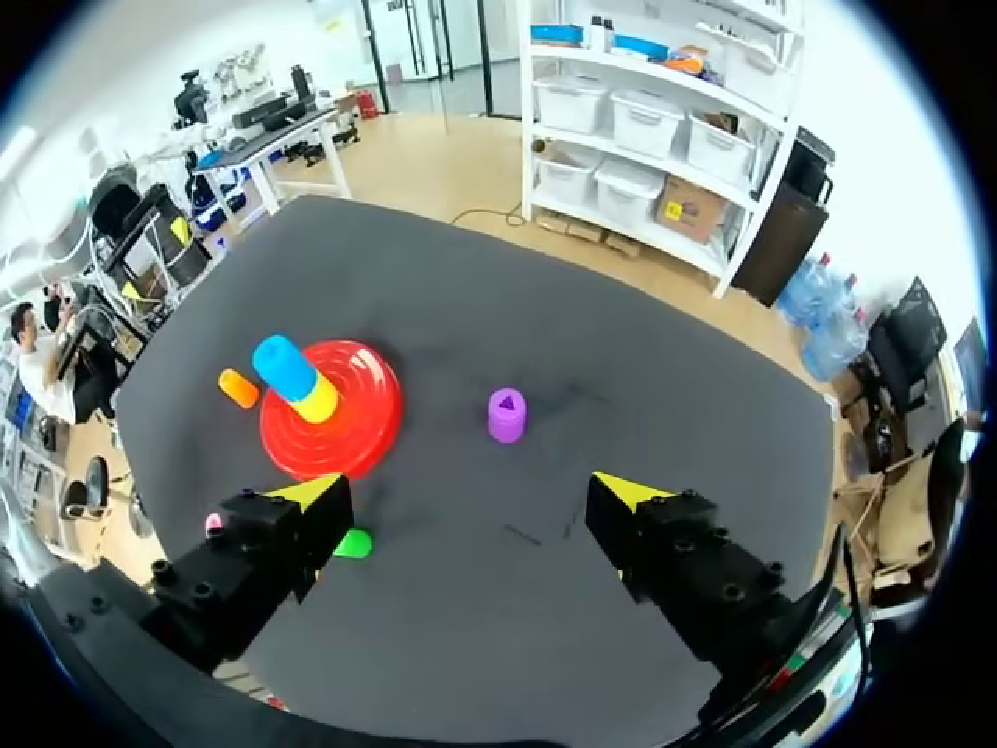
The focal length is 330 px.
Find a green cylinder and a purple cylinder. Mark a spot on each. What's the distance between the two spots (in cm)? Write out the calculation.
Green cylinder: pixel (352, 544), depth ≈ 23.8 cm
Purple cylinder: pixel (508, 415), depth ≈ 27.5 cm
Offset across the image ≈ 17.5 cm
Depth offset = 27.5 - 23.8 = 3.7 cm
Straight-line distance = sqrt(offset across the image^2 + depth offset^2) = sqrt(17.5^2 + 3.7^2) = 17.9 cm
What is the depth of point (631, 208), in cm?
125.7
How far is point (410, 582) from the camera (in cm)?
24.7
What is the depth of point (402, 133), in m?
2.748
